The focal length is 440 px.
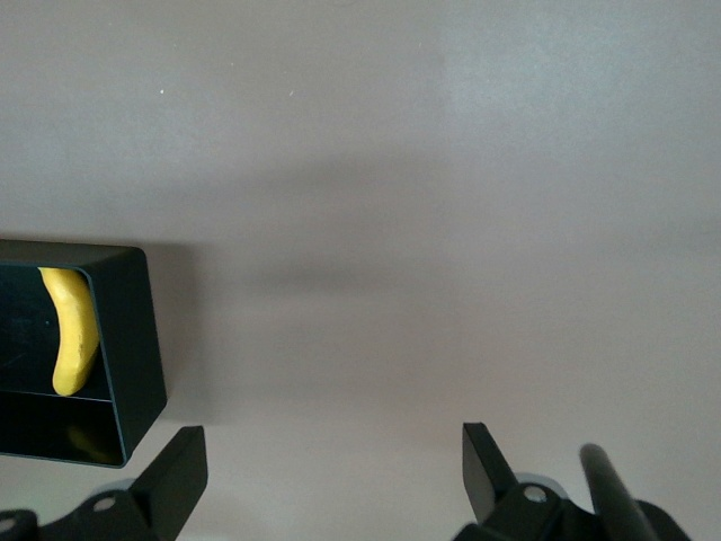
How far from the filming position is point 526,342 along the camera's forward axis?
474mm

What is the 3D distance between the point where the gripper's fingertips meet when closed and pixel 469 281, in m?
0.326

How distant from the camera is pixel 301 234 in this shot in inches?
18.57

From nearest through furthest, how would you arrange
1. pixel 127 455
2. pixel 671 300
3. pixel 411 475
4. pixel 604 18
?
pixel 604 18, pixel 671 300, pixel 127 455, pixel 411 475

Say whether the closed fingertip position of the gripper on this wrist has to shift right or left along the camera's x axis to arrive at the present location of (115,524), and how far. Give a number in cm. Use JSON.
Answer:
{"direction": "left", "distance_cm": 4.4}

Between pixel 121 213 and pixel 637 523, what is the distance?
53.6cm

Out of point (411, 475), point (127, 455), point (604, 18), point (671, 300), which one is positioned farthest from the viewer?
point (411, 475)

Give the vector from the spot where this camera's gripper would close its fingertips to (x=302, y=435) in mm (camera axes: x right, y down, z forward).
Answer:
(-67, 148, 391)

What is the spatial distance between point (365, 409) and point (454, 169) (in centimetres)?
29.9

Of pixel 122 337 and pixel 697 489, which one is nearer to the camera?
pixel 122 337

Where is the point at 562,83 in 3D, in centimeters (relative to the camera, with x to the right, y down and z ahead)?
(18.1, -17.1, 39.3)

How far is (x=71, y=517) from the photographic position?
9.8 centimetres

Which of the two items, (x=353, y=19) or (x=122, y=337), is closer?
(x=353, y=19)

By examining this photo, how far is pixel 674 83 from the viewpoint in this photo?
382 mm

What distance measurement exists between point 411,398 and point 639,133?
35.9 cm

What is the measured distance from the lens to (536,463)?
1.705ft

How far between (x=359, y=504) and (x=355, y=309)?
0.921ft

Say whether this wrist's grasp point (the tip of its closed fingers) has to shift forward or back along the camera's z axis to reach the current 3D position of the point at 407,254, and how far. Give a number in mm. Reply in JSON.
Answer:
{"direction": "forward", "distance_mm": 298}

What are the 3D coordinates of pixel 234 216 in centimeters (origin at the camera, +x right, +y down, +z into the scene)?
(-14.0, -6.0, 47.6)

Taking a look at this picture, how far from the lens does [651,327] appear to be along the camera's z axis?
1.477 ft

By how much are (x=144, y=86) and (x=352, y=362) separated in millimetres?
371

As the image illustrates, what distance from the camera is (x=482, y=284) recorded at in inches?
18.14

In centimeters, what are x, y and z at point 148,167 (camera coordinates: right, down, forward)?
(-23.4, -11.4, 47.2)

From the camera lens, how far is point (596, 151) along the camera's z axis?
407 mm

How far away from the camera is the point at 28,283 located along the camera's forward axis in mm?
524

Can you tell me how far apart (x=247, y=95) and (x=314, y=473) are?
46.6 centimetres

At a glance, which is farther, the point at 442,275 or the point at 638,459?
the point at 638,459
